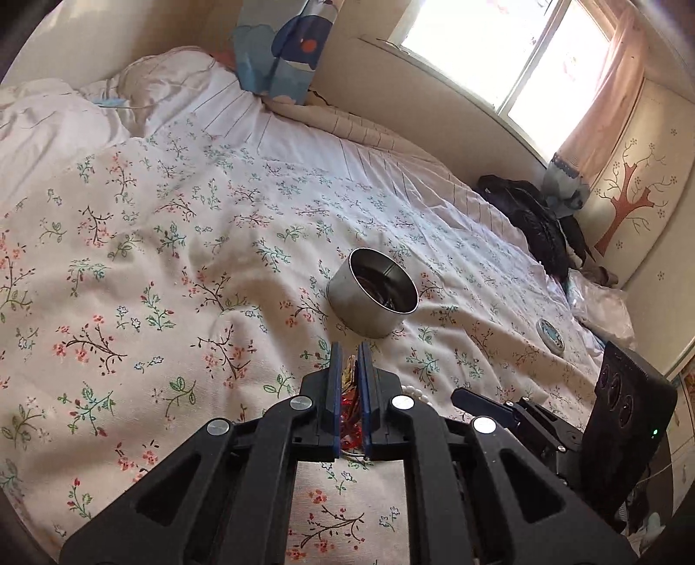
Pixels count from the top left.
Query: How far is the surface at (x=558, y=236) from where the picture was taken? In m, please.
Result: 0.878 m
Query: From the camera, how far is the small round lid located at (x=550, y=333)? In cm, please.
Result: 47.8 cm
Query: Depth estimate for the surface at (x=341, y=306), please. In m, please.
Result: 0.288 m
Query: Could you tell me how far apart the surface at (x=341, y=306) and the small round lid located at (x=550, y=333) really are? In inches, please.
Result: 20.6 in
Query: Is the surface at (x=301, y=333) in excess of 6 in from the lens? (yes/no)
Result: Yes
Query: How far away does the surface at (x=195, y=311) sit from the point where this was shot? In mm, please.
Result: 224 mm
